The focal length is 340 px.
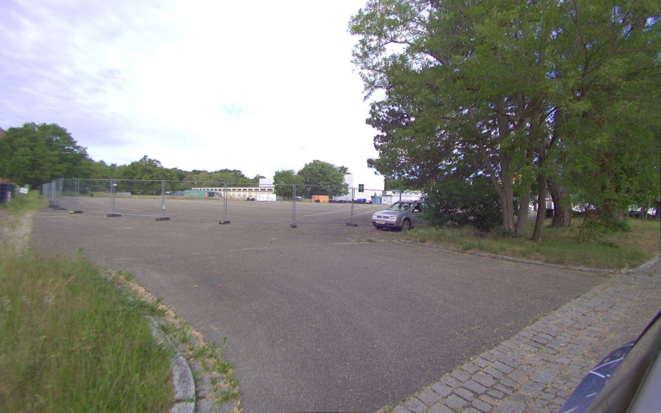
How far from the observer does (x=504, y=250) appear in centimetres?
976

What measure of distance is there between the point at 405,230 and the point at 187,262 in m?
9.19

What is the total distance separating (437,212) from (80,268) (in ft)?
40.0

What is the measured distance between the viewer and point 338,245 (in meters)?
10.8

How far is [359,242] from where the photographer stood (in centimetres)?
1179

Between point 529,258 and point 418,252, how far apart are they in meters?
2.86

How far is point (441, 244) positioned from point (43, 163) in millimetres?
73588

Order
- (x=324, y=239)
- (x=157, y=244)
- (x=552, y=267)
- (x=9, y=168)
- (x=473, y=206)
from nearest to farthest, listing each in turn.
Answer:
1. (x=552, y=267)
2. (x=157, y=244)
3. (x=324, y=239)
4. (x=473, y=206)
5. (x=9, y=168)

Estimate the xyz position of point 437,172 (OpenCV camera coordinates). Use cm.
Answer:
(673, -174, 2068)

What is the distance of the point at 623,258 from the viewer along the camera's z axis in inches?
355

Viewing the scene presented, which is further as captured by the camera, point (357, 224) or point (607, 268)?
point (357, 224)

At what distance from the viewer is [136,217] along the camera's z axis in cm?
1817

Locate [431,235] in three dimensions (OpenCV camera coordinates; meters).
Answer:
(3.72, 1.13, 12.09)

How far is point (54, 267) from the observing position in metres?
5.05

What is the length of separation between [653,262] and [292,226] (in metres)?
12.5

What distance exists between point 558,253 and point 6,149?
253 feet

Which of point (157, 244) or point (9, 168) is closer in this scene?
point (157, 244)

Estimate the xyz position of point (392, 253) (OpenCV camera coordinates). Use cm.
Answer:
(184, 135, 943)

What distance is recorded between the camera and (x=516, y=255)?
31.0 ft

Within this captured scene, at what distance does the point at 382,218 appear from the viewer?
16.1 meters

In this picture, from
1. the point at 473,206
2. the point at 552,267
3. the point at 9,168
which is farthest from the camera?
the point at 9,168

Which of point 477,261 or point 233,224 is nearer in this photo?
point 477,261

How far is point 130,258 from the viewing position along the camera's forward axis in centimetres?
745
